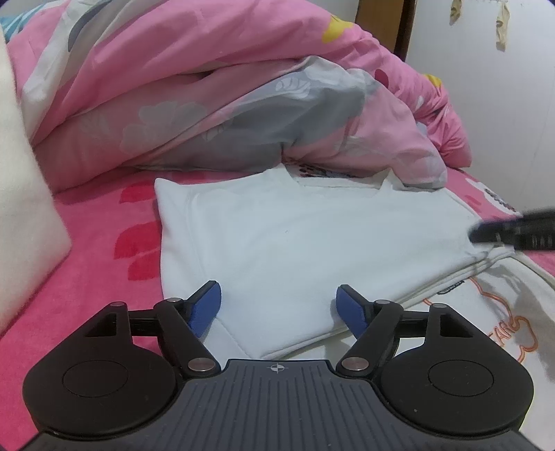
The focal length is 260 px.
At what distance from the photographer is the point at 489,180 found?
3.742ft

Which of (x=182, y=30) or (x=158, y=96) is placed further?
(x=158, y=96)

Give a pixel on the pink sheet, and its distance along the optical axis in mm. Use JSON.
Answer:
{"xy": [104, 249], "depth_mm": 174}

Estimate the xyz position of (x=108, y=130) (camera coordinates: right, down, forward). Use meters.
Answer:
(-0.177, -0.101, 0.215)

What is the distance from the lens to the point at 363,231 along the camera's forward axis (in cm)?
23.8

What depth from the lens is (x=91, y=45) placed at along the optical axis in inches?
5.73

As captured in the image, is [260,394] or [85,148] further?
[85,148]

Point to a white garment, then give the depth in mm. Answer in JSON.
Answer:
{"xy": [295, 239], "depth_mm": 210}

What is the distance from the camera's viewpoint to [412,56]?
1.535 metres

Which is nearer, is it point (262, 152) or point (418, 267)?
point (418, 267)

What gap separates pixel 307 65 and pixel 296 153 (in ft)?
0.425

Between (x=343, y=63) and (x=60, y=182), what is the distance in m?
0.413

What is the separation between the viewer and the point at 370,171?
387 mm

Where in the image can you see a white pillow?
(21, 194)

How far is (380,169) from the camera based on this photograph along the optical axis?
0.382 m

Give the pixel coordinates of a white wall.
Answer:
(503, 104)

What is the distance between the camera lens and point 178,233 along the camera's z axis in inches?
7.28

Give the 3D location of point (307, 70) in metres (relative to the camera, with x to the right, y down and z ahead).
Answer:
(0.039, -0.209, 0.300)

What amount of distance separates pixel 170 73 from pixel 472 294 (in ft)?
1.214

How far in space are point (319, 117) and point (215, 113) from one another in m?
0.135

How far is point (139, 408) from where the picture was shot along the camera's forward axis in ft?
0.133
